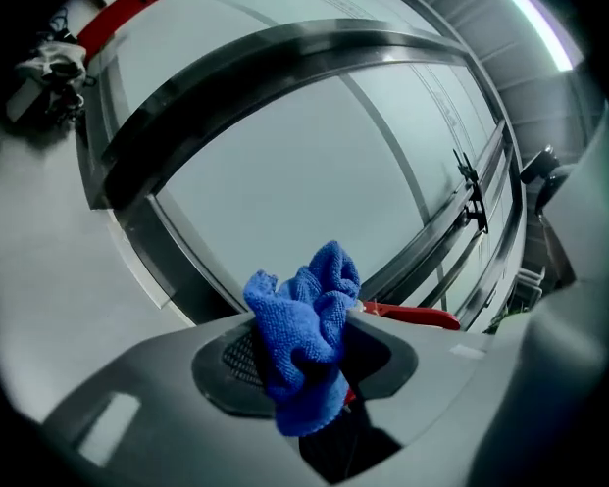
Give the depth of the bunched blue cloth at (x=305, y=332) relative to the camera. roughly 7.9 cm
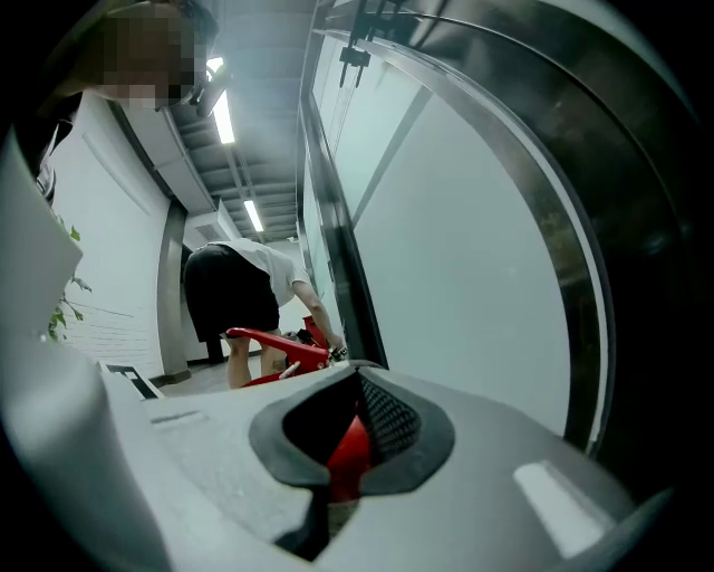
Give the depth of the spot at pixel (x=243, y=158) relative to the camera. roughly 218.1 cm
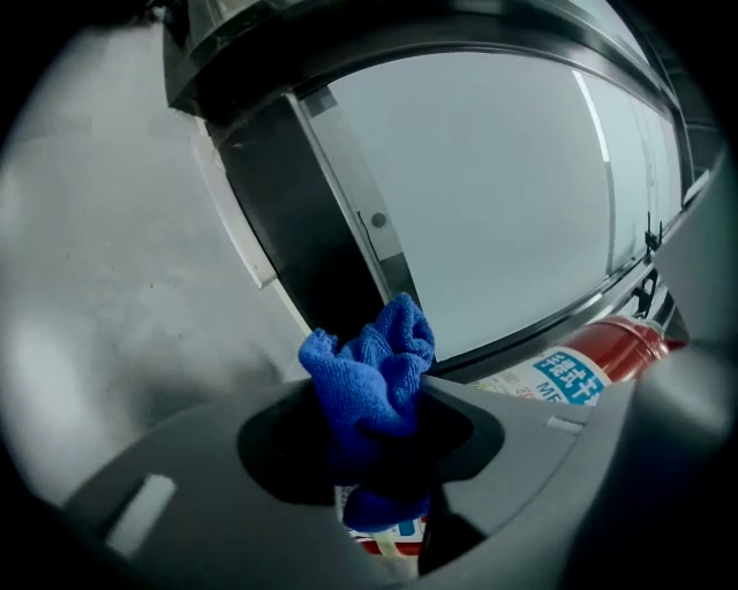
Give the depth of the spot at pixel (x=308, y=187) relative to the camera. roughly 23.4 cm
